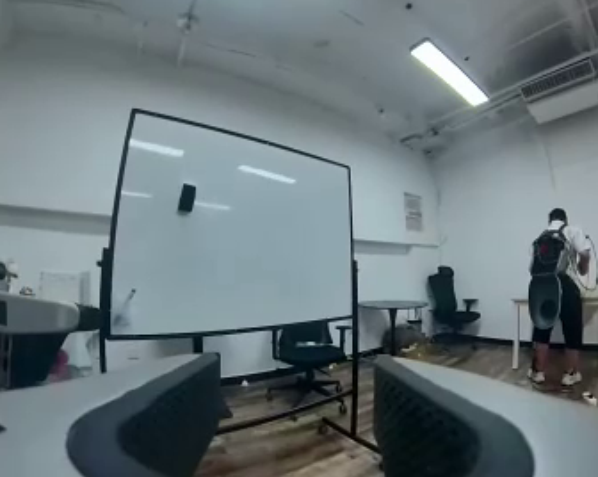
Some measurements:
Q: Can you tell if the surface at (178,239) is more than 5.7 ft away from the camera? Reply YES or NO.
A: NO
Q: If I drew a straight line from the surface at (285,337) to the surface at (388,75), how long would it be?
A: about 10.7 ft
Q: I want to know how far the surface at (388,75) is from the camera.
A: about 9.6 ft
Q: Roughly how much farther back than the surface at (162,323) is the surface at (452,258)?
A: about 10.4 ft
Q: Looking at this photo, what's the depth of the surface at (285,337)?
A: about 8.2 ft
Q: Depth reading at the surface at (412,41)?
A: about 7.9 ft
Q: the depth at the surface at (104,107)?
A: about 6.5 ft
Q: I'd like to know the distance between the surface at (178,239) and the surface at (104,107).
A: about 6.5 ft
